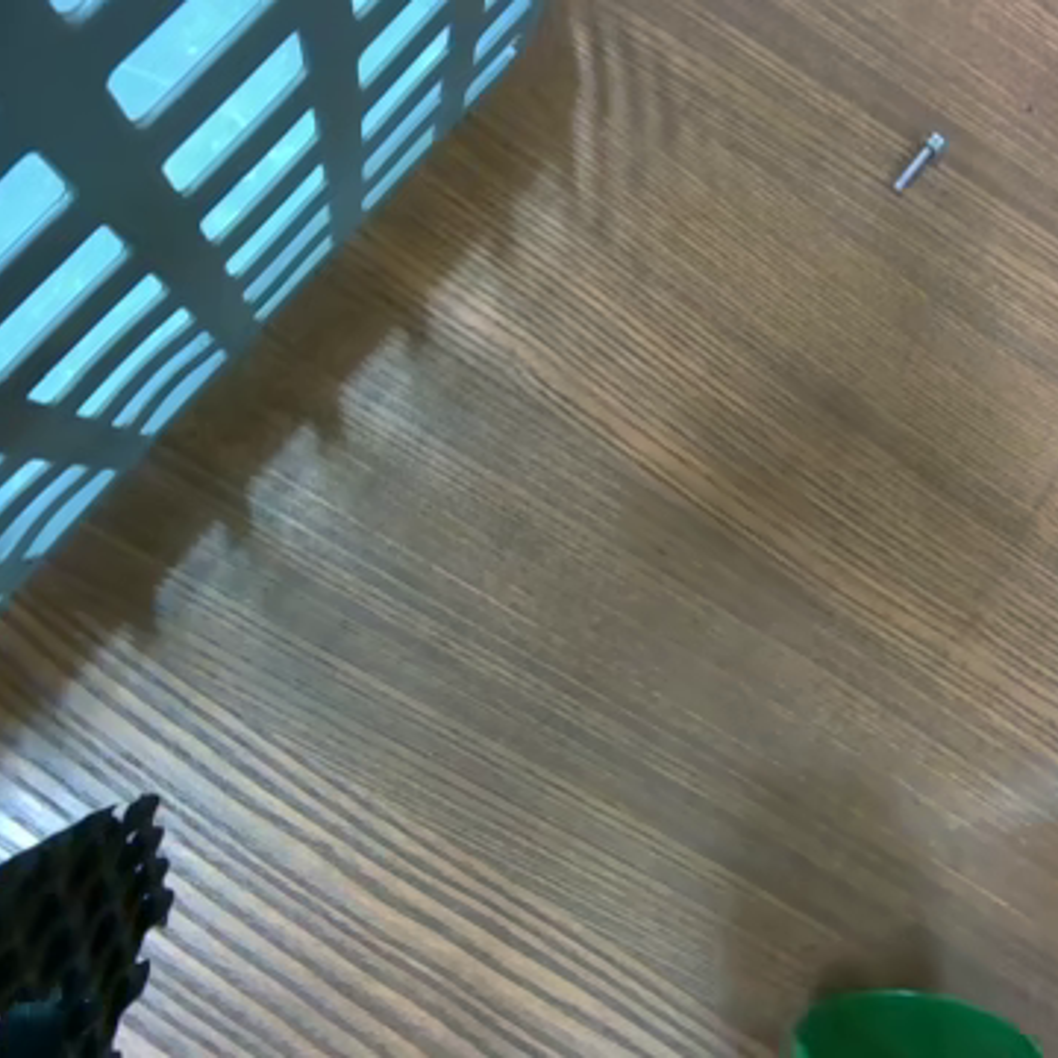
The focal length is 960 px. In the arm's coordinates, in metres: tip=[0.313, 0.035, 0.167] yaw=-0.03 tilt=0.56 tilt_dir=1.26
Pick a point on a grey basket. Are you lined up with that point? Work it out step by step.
Grey basket: pixel (22, 192)
Spot straight below the gripper: (512, 696)
Offset right in the image ≈ -0.062 m
Offset up in the image ≈ 0.069 m
Image right, in the arm's axes = (cos(yaw), sin(yaw)) = (cos(-0.03), sin(-0.03)) = (1.000, -0.030)
Image up, in the arm's axes = (-sin(yaw), cos(yaw)) = (0.030, 1.000)
Move = offset right × image right + offset up × image up = -0.062 × (1.000, -0.030) + 0.069 × (0.030, 1.000) = (-0.060, 0.071) m
New position = tip + move = (0.313, 0.035) + (-0.060, 0.071) = (0.253, 0.106) m
Distance to move = √((-0.060)² + 0.071²) = 0.093 m
Lined up (within 0.02 m)? 0.093 ≥ 0.02, so no
